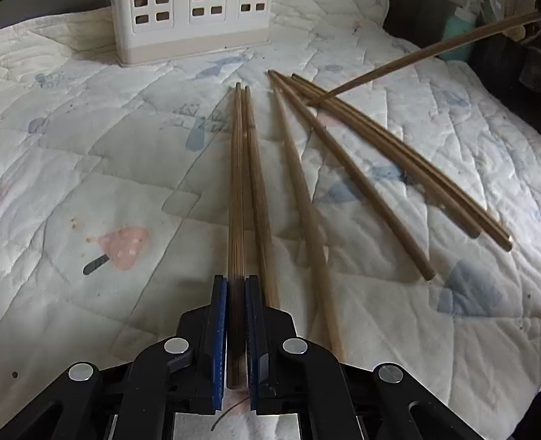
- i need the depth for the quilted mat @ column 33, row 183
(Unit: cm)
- 15.5 cm.
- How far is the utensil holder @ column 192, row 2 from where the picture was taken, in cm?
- Close to 25.8 cm.
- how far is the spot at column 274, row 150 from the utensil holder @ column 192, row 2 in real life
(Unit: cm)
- Best guess: 20.7 cm.
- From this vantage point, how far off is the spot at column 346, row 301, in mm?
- Somewhere near 137 mm.
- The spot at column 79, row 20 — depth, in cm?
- 25.7 cm or so.
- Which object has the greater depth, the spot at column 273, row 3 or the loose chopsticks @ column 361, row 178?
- I think the spot at column 273, row 3.
